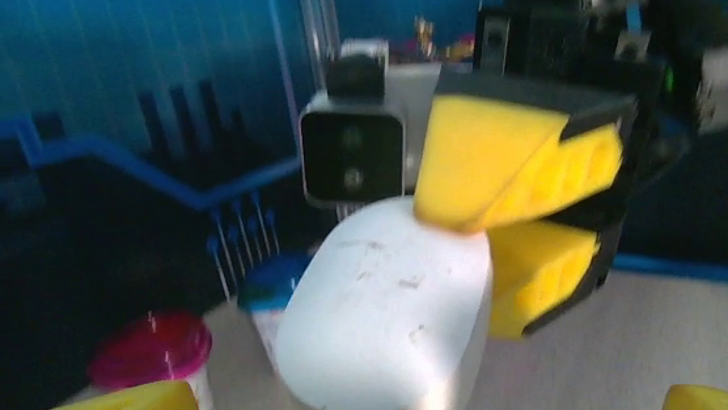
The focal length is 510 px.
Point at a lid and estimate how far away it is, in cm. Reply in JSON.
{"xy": [164, 345], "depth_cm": 41.5}
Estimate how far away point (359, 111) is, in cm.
19.0
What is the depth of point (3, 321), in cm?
48.9
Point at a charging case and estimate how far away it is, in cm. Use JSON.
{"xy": [380, 345], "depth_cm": 9.2}
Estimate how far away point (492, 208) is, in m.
0.113
